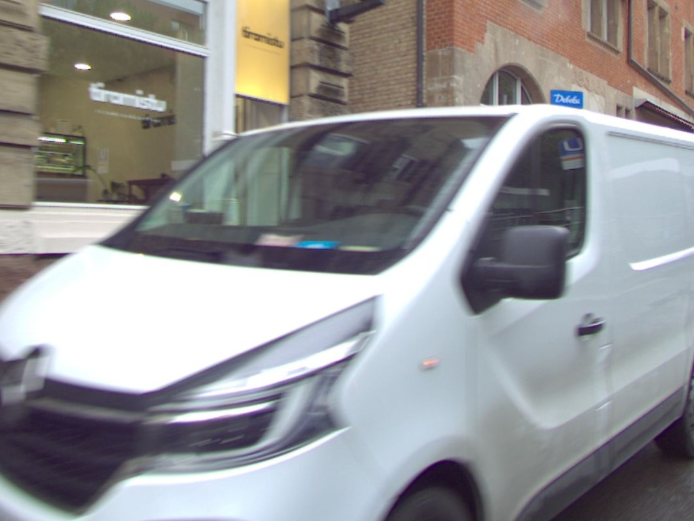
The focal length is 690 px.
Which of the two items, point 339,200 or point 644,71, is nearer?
point 339,200

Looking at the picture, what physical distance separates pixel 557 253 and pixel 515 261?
1.03 feet

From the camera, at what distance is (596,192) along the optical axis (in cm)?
308

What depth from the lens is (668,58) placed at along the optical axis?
2142cm

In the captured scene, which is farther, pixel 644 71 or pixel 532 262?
pixel 644 71

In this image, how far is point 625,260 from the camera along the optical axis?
336 centimetres

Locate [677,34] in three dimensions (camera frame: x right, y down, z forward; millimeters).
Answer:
(9741, -6560, 21692)

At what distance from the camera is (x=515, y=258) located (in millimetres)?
3294

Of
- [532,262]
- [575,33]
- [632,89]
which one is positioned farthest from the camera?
[632,89]

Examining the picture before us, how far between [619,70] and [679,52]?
5.32m

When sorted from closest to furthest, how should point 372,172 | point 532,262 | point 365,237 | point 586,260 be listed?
point 365,237 → point 586,260 → point 532,262 → point 372,172

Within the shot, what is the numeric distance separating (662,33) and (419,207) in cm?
2184

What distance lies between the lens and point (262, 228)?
2940 millimetres

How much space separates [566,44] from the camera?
15.1m

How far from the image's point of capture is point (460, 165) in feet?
7.99

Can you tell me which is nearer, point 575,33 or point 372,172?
point 372,172

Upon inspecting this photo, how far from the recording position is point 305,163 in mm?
4185

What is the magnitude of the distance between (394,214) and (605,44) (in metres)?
16.2

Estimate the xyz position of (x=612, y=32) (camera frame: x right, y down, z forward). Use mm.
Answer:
(6529, -5525, 17905)

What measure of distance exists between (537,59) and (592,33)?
3149mm

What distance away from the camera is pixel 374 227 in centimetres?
236

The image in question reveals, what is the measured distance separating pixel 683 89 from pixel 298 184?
21110 mm

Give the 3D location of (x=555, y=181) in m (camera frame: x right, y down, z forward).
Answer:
(0.99, -0.38, 3.50)
